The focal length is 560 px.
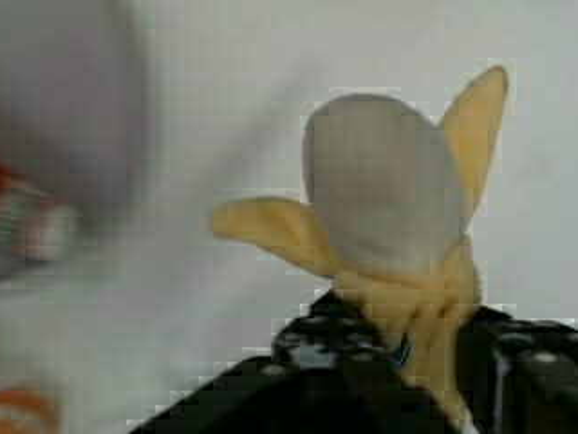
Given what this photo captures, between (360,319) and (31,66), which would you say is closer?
(360,319)

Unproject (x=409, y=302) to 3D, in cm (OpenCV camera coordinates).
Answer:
(3.5, 2.5, 16.2)

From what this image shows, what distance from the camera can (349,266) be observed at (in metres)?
0.17

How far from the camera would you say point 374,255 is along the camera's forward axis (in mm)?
167

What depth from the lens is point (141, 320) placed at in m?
0.34

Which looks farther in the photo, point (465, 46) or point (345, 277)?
point (465, 46)

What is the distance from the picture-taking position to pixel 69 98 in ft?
1.16

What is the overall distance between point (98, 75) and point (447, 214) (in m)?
0.27

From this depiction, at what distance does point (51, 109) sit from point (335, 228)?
0.833 ft

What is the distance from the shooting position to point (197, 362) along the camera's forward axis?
1.119 ft

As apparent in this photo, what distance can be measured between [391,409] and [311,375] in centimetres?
2.8

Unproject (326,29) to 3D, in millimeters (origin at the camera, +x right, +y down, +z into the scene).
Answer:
(23, -118, 351)

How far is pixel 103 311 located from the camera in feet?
1.14

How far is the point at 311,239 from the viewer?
186 millimetres

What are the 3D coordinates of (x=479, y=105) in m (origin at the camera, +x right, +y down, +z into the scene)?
(0.064, -0.037, 0.188)

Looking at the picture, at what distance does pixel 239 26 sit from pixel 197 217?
12.4 centimetres

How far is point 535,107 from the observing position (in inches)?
13.69

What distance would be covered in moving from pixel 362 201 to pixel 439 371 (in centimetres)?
5.4

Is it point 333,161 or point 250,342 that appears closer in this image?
point 333,161

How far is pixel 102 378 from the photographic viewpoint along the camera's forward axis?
0.34 meters

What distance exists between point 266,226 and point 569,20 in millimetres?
276
